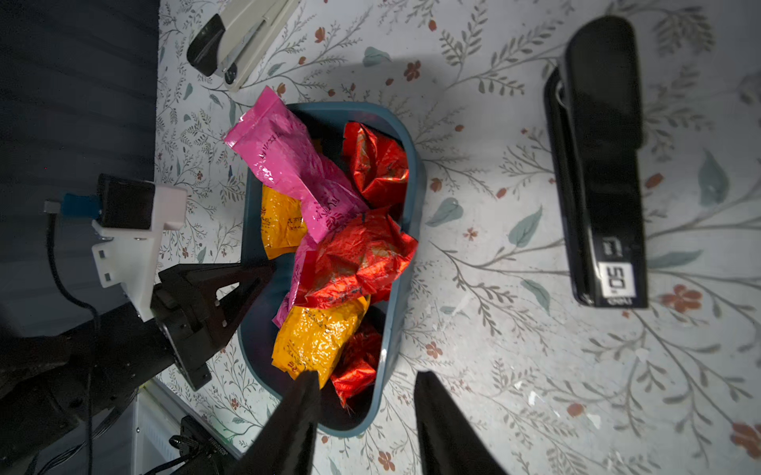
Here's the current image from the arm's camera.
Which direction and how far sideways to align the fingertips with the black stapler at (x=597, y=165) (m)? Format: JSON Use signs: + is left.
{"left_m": -0.122}
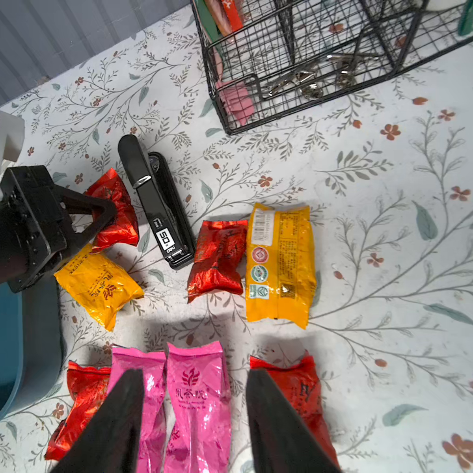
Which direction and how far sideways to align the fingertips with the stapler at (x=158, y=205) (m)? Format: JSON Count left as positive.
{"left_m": 0.045}
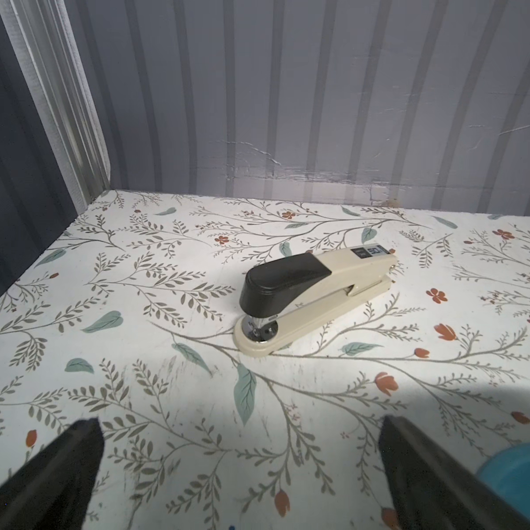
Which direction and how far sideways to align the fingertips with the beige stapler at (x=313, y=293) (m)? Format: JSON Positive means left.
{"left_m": -0.057}
